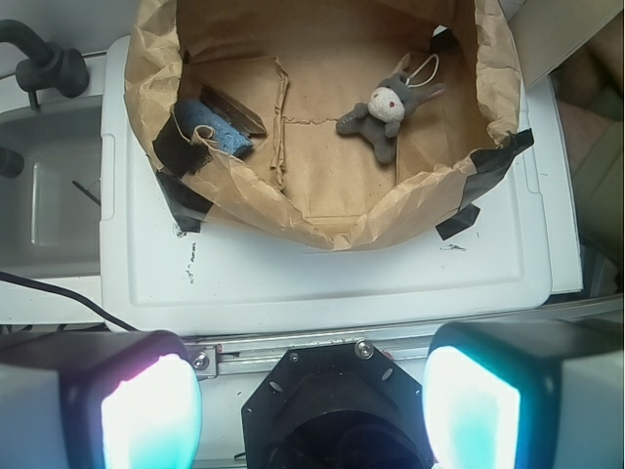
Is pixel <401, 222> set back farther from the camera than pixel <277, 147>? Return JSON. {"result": false}
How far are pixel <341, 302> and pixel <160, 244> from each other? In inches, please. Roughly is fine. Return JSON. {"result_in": 7}
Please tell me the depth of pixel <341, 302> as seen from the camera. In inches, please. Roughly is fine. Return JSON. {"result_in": 11}
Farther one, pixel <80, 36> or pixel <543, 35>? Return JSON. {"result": "pixel <80, 36>"}
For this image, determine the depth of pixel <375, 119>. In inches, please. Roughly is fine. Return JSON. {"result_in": 10}
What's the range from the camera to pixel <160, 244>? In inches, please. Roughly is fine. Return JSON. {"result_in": 11}
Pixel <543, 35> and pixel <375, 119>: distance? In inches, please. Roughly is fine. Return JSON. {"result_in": 7}
